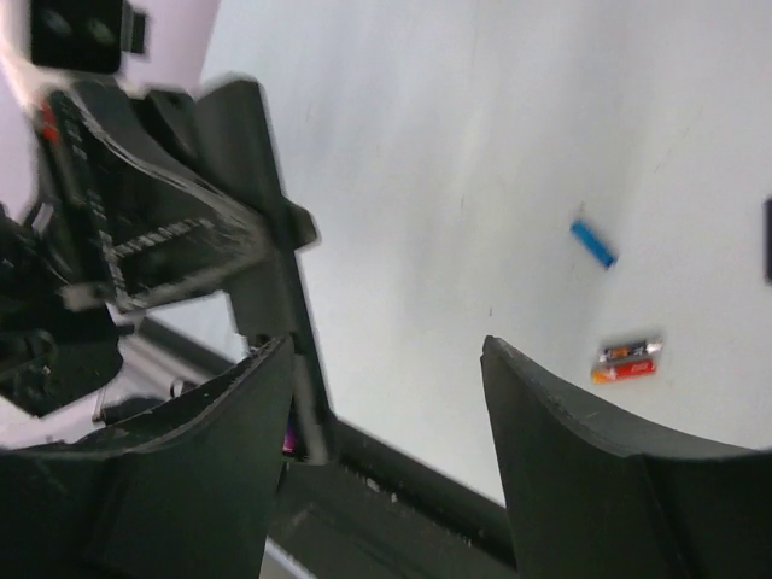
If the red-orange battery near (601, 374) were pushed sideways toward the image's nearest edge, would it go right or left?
right

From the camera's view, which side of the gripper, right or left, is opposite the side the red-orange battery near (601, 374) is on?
left

